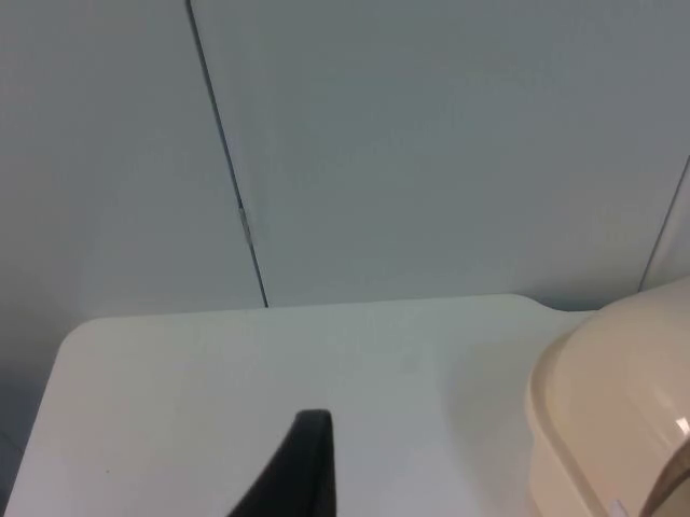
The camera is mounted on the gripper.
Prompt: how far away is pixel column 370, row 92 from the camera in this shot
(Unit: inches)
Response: about 20 in

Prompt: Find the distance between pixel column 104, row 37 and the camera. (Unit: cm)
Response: about 48 cm

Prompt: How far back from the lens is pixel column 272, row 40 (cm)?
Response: about 49 cm

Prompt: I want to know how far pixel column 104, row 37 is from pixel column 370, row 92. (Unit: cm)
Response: about 20 cm

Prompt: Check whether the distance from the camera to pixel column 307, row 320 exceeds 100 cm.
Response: nope

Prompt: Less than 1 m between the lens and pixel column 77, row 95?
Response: yep

